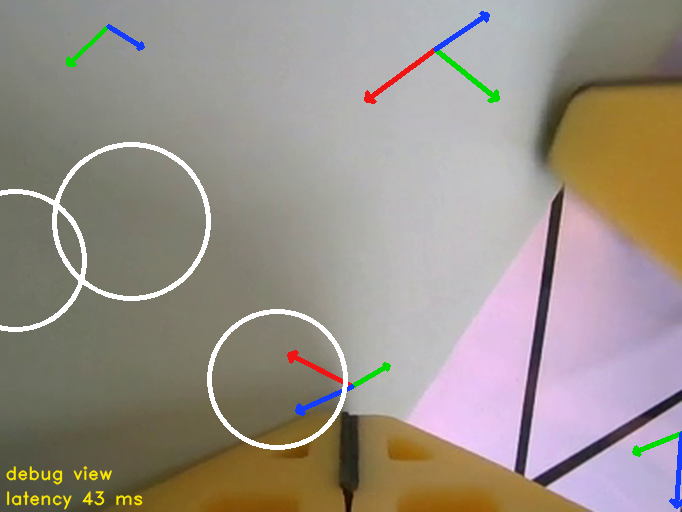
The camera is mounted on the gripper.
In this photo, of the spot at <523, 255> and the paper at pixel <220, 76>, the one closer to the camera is the paper at pixel <220, 76>.
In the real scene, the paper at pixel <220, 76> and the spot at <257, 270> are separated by 0.9 in, point to point.
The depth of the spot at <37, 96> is 2.3 in.
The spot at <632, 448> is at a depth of 7.0 in.
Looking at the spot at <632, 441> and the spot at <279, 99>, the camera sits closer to the spot at <279, 99>.
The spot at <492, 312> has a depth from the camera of 4.7 in.
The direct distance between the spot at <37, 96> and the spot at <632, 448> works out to 6.6 in.
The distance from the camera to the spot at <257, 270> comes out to 3.2 in.
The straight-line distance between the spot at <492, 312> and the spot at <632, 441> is 3.3 in.
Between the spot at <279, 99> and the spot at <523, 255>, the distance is 2.4 in.
